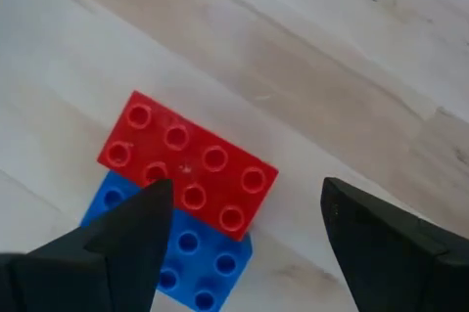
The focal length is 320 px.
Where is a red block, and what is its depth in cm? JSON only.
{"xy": [159, 147], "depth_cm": 11.7}
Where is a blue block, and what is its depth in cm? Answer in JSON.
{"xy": [207, 258], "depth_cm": 12.0}
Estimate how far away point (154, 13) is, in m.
0.139
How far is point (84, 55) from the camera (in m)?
0.140
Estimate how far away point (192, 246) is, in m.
0.119
